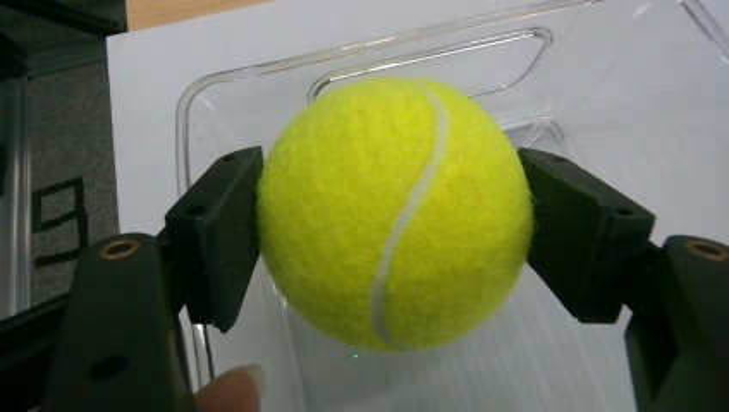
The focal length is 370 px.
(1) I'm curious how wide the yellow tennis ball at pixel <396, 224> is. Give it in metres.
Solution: Probably around 0.068 metres.
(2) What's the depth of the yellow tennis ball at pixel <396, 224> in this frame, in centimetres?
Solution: Around 7.6 centimetres.
